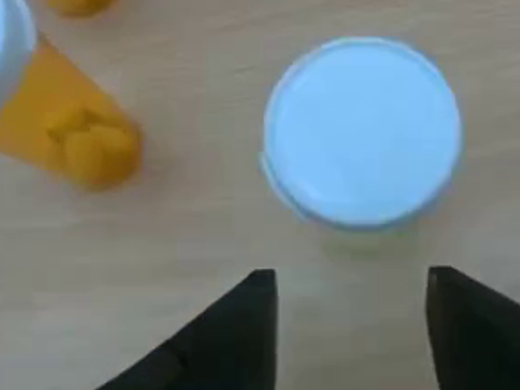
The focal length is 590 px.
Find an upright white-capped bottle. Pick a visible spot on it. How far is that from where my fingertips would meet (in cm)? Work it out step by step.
Where the fingertips would meet: at (352, 296), depth ≈ 11.0 cm
Upright white-capped bottle: at (360, 134), depth ≈ 7.8 cm
Ahead = object depth − fingertip depth = 7.8 − 11.0 = -3.2 cm
Right of the fingertips ≈ -0.2 cm
Down from the fingertips ≈ -2.7 cm
Total distance = √(ahead² + right² + down²) = √((-3.2)² + (-0.2)² + (-2.7)²) = 4.2 cm
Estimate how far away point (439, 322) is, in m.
0.098
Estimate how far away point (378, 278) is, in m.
0.134
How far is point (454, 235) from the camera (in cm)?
13.4
